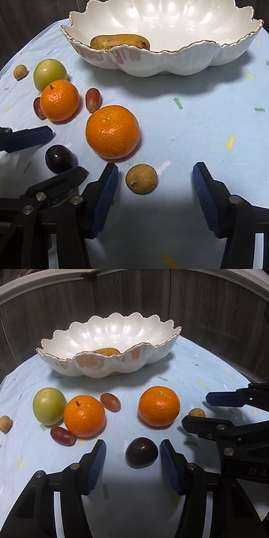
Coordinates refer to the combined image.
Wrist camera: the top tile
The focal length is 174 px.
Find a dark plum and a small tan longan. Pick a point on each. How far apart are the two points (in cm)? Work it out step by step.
Dark plum: pixel (59, 159), depth ≈ 12.1 cm
Small tan longan: pixel (142, 178), depth ≈ 11.3 cm
Difference in the image plane ≈ 6.8 cm
Depth difference = 12.1 − 11.3 = 0.8 cm
Straight-line distance = √(difference in the image plane² + depth difference²) = √(6.8² + 0.8²) = 6.8 cm
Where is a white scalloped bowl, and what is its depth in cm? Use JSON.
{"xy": [180, 64], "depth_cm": 14.8}
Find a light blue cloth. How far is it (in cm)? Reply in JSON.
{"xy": [237, 123], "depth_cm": 15.4}
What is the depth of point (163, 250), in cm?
9.5
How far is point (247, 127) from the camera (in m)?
0.151
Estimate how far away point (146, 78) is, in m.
0.204
